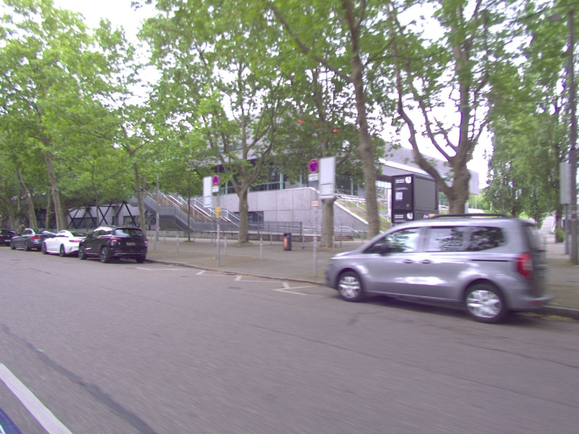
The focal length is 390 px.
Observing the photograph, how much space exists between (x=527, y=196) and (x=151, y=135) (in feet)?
192

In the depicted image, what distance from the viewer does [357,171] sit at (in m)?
11.4

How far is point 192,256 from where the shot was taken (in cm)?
1850

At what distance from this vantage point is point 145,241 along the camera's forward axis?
17389mm

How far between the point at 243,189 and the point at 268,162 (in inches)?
137

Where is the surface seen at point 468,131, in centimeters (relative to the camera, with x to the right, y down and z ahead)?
(799, -372, 1714)

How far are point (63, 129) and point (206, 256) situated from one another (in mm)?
10435

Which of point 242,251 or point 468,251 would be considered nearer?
point 468,251

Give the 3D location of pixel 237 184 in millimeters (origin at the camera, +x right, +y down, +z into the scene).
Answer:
(-3739, -2245, 27849)

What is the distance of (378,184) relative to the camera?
12020 millimetres

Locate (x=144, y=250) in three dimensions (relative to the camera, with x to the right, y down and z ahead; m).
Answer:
(-6.37, 1.43, 17.16)

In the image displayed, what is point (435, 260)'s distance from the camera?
7012 mm

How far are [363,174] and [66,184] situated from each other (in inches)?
1664

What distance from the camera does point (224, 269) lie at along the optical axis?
570 inches

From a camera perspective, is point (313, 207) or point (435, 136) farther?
point (313, 207)

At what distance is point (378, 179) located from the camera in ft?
39.3

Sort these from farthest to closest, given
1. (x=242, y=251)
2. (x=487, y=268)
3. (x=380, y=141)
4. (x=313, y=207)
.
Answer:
(x=313, y=207)
(x=380, y=141)
(x=242, y=251)
(x=487, y=268)

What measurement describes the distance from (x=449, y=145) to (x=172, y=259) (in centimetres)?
1527

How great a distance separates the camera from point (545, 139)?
107 feet

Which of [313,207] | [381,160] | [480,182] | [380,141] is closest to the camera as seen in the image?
[380,141]

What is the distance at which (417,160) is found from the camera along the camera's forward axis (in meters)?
16.9

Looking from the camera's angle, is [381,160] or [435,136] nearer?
[435,136]

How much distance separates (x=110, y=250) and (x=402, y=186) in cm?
2917
